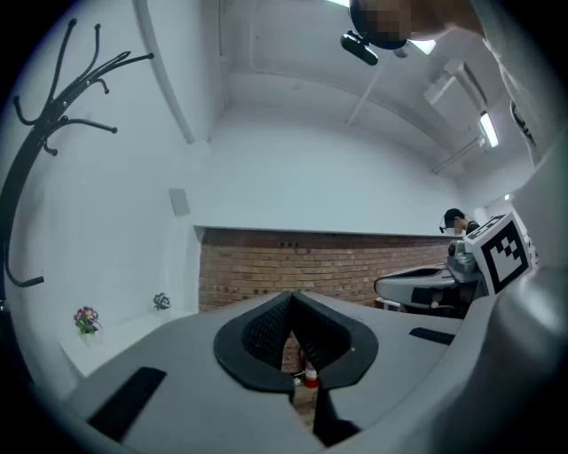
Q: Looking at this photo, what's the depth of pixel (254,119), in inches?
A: About 55.7 inches
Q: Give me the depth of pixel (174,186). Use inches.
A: About 32.7 inches
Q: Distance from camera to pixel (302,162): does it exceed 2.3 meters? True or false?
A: False
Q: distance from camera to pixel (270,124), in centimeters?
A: About 141.4 centimeters
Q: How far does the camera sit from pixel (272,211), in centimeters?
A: About 111.3 centimeters
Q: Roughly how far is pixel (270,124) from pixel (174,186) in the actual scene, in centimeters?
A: About 128.5 centimeters
